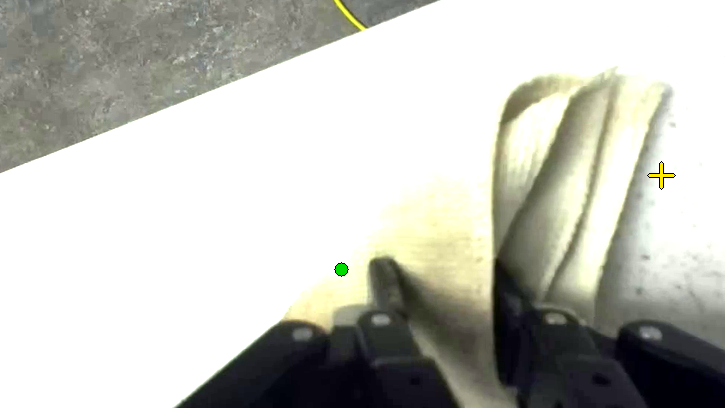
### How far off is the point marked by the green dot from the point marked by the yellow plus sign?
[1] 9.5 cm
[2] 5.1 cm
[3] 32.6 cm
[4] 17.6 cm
[1]

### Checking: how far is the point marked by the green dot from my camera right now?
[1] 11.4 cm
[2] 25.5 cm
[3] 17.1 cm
[3]

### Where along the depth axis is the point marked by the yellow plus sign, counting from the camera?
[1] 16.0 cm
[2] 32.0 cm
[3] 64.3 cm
[1]

